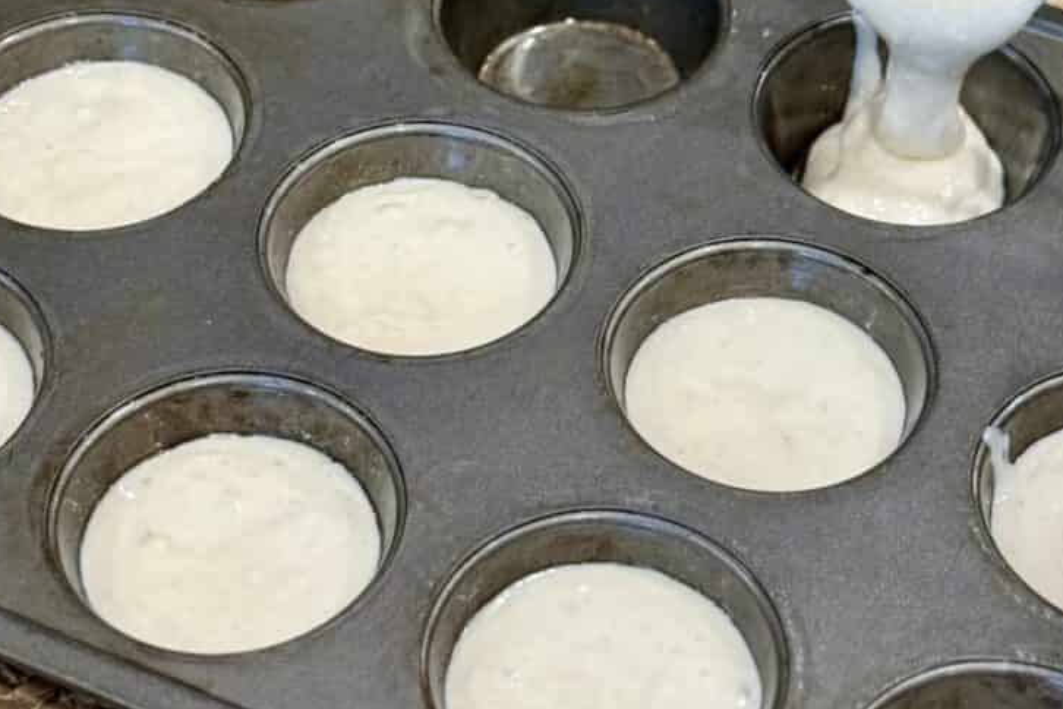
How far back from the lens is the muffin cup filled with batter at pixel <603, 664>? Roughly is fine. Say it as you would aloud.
Sixty-one centimetres
